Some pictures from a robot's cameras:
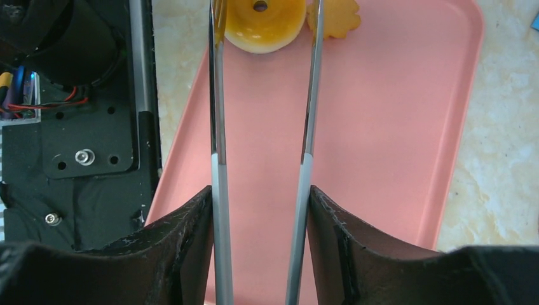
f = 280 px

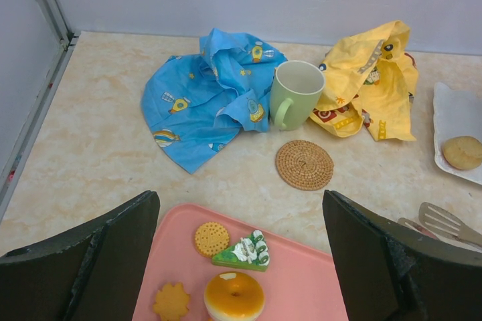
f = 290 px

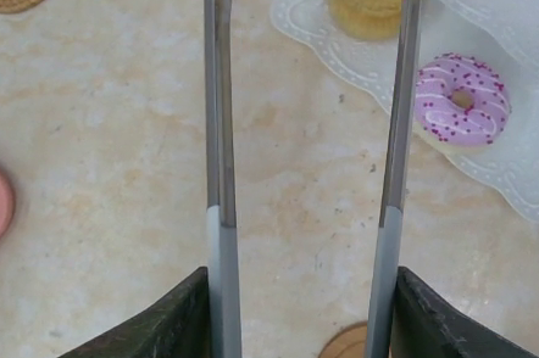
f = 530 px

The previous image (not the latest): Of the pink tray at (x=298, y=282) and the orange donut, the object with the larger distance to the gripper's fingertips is the pink tray.
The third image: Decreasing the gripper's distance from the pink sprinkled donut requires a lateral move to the right.
